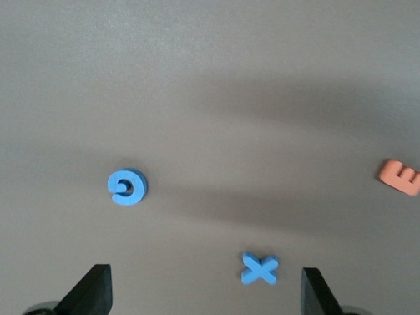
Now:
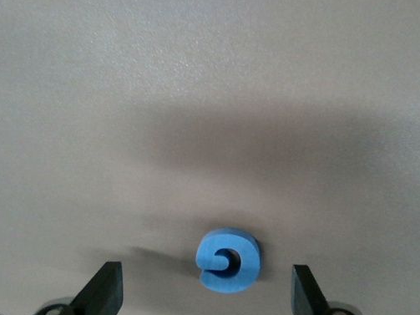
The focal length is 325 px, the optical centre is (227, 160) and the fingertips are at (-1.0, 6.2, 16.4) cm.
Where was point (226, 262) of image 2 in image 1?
[124, 188]
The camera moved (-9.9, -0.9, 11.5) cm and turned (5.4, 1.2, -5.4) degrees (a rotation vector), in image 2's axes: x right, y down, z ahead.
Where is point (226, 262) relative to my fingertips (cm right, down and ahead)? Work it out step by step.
Match in image 1: (124, 188)
Lens distortion: small
Without the rotation = (124, 188) rotated by (-5.4, -1.2, 5.4) degrees = (112, 209)
Shift in x = 112 - 226 = -114 px
Pixels from centre = 112 - 227 = -115 px
Depth = (focal length · move right - pixels from centre · move ahead) / shift = (325 · (-9.9) - (-115) · 11.5) / (-114) = (-3217.5 - (-1322.5)) / (-114) = -1895 / (-114) = 16.6 cm
Right of the camera = (x - centre x) · depth / focal length = (226 - 227) · 16.6 / 325 = -0.1 cm
Down from the camera = (y - centre y) · depth / focal length = (262 - 160) · 16.6 / 325 = 5.2 cm
From the fingertips = (right, down, depth) - fingertips = (-0.1, 5.2, 16.6) - (-1.0, 6.2, 16.4) = (0.9, -1.0, 0.2) cm
Would the fingertips close on that exact spot? yes
